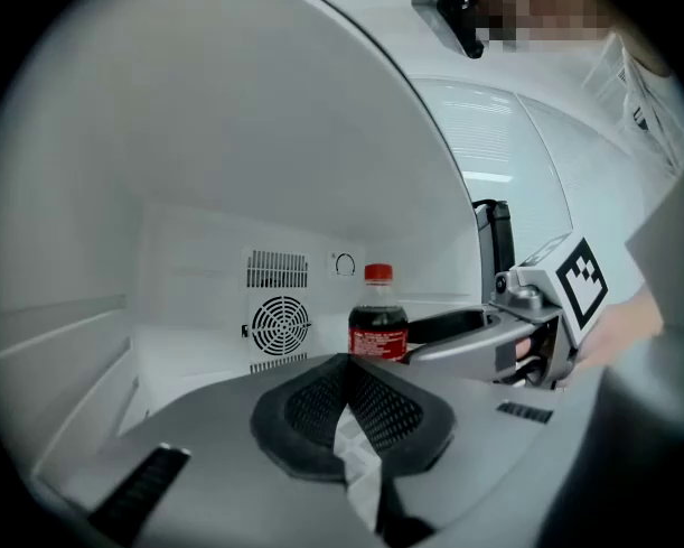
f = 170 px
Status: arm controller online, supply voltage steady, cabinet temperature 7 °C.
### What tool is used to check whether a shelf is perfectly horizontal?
A spirit level

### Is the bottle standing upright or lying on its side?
Standing upright

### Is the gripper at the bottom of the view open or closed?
The gripper looks closed, with its tips together.

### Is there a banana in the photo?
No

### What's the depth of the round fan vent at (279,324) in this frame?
22.7 cm

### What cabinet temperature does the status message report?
7 °C

